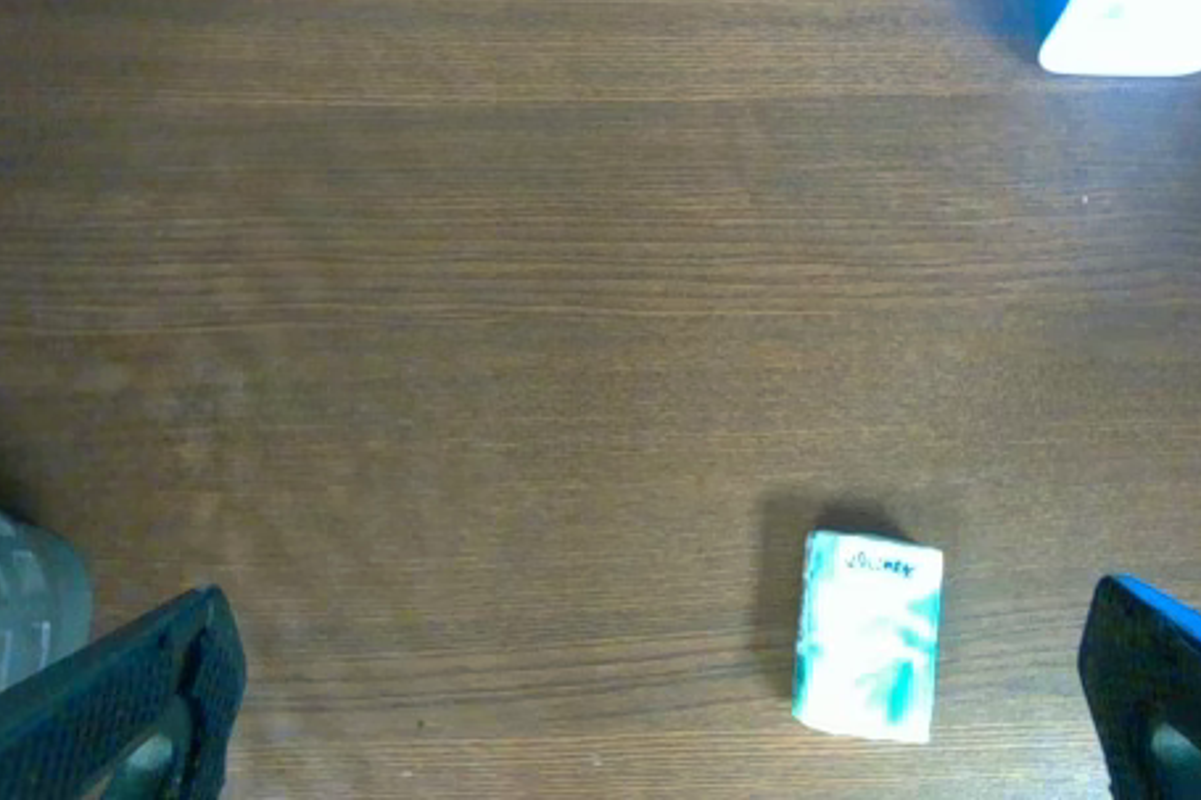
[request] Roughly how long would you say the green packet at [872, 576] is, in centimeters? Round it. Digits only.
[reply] 8
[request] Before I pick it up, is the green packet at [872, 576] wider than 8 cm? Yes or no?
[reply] No.
